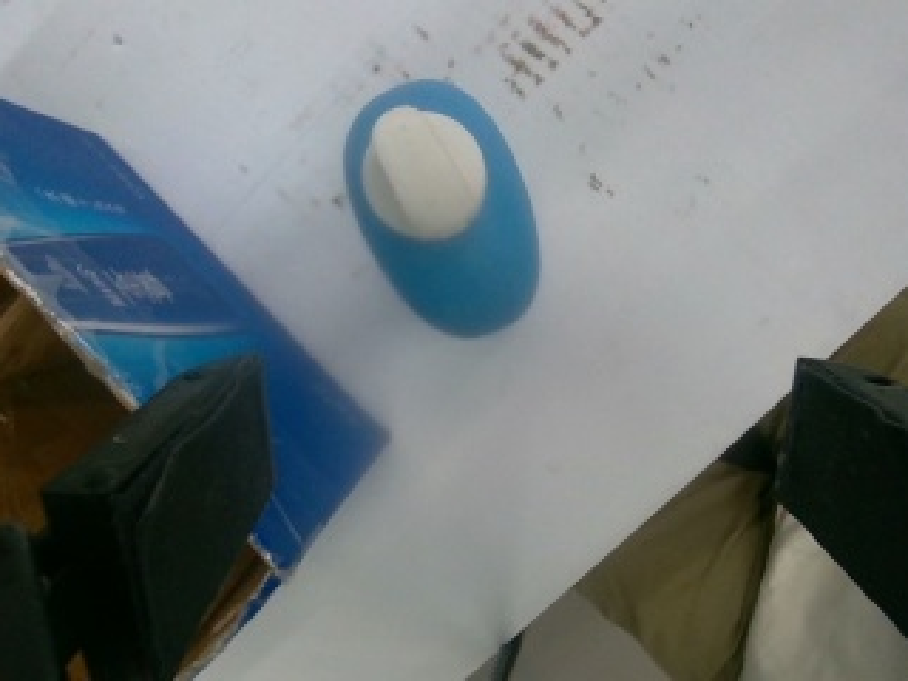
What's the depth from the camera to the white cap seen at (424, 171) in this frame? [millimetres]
156 mm
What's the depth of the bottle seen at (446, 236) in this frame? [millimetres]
168 mm
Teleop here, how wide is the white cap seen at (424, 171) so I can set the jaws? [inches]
1.2 in
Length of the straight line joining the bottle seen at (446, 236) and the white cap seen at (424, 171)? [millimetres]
20 mm
